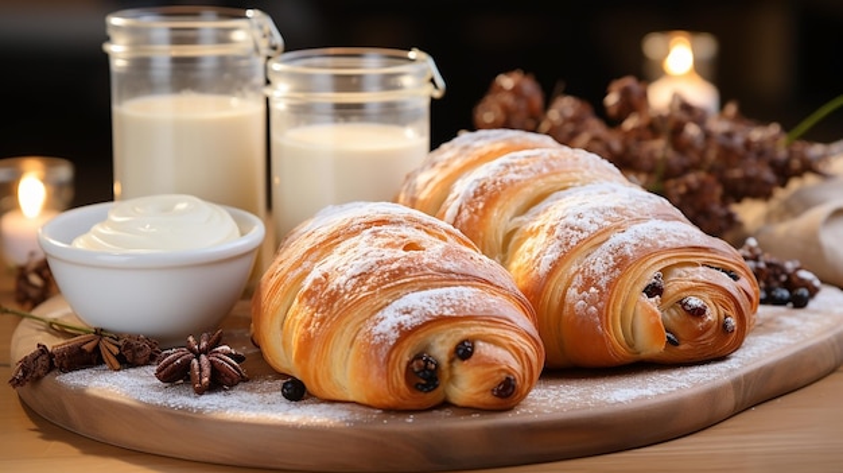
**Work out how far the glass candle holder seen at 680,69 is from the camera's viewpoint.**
Approximately 111.8 centimetres

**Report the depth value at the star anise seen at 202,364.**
Approximately 66.5 centimetres

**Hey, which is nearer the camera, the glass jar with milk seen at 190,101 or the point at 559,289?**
The point at 559,289

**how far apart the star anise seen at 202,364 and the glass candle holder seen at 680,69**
Approximately 52.7 centimetres

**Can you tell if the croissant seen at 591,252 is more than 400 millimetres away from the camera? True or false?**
True

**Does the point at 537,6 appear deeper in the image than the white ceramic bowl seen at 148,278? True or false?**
True

